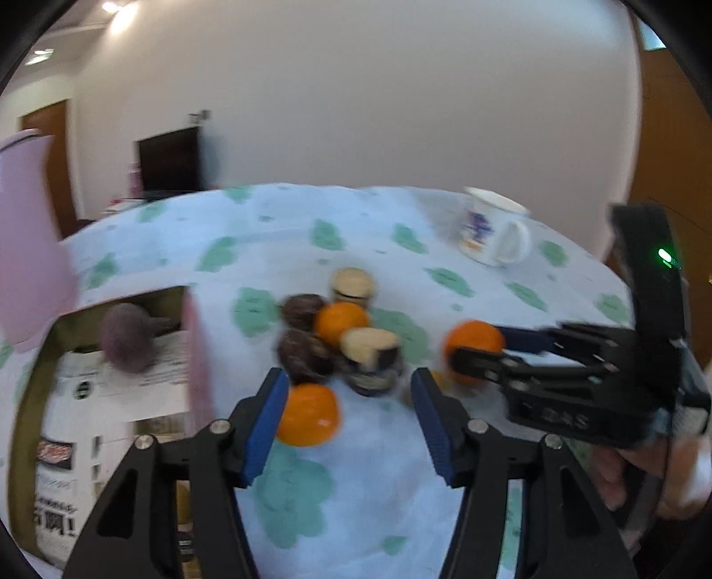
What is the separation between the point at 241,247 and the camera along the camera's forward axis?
31.7 centimetres

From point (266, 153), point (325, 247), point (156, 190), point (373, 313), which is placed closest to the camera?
point (373, 313)

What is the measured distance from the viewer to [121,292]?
23.2 cm

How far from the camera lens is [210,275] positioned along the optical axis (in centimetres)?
27.2

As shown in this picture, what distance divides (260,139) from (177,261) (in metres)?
1.344

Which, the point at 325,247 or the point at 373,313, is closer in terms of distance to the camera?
the point at 373,313

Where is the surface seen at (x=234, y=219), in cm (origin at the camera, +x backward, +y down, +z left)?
(-32.9, -11.4, 15.3)

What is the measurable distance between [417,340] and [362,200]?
0.253 metres

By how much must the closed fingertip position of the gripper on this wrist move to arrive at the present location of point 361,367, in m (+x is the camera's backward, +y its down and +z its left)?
(-0.028, 0.002, -0.007)

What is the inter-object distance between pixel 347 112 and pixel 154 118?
1.570 m

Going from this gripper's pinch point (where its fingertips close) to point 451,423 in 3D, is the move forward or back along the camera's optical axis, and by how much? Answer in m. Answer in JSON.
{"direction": "back", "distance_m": 0.053}

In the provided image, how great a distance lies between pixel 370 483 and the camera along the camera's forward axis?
126mm

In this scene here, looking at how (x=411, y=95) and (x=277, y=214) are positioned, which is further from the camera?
(x=411, y=95)

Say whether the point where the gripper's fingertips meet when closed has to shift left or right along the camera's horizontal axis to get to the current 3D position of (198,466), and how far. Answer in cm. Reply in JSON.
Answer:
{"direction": "left", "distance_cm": 3.9}

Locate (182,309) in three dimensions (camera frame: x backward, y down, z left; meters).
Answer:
(-0.181, 0.003, 0.128)

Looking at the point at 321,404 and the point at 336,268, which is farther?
the point at 336,268

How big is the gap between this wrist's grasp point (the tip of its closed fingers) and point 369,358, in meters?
0.028

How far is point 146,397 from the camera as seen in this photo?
144 mm

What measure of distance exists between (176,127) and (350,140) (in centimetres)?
129.8

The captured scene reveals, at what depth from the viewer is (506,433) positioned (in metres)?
0.151

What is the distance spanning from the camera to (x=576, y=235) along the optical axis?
1.032 meters

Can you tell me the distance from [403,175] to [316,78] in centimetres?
69.2

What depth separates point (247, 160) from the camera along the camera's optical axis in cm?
135.9

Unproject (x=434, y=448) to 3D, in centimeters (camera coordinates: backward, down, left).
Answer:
(-8.0, 4.9, -2.9)

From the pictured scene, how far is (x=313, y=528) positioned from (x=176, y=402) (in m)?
0.117

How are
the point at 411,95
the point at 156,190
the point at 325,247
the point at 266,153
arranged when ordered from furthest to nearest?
the point at 156,190 → the point at 266,153 → the point at 411,95 → the point at 325,247

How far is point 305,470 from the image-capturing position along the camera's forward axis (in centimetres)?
12.9
